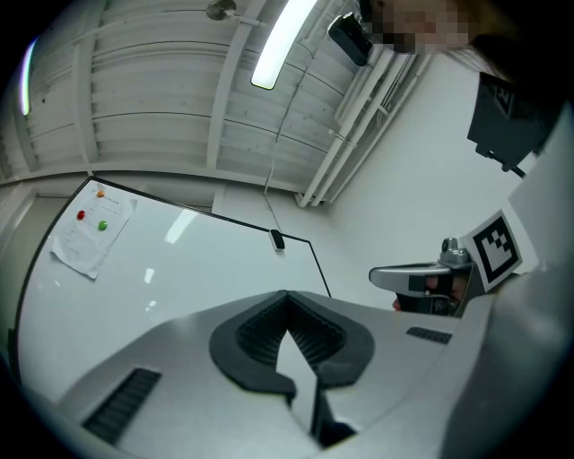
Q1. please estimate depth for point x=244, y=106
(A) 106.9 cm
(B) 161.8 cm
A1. A

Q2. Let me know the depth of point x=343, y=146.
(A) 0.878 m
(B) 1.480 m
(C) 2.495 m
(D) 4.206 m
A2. B

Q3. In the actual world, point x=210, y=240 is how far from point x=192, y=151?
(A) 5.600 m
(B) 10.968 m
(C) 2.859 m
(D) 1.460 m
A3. D

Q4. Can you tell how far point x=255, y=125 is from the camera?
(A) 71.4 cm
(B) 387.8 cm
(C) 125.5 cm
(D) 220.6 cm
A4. C

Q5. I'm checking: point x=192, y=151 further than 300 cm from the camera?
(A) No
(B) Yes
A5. A

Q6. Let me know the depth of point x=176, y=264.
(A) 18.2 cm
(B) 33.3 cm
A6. B

